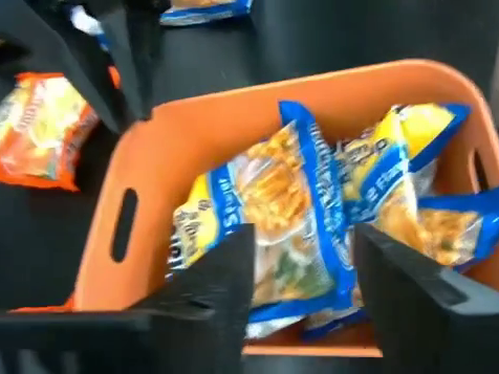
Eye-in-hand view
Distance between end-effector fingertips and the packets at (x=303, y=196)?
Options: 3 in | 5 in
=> 3 in
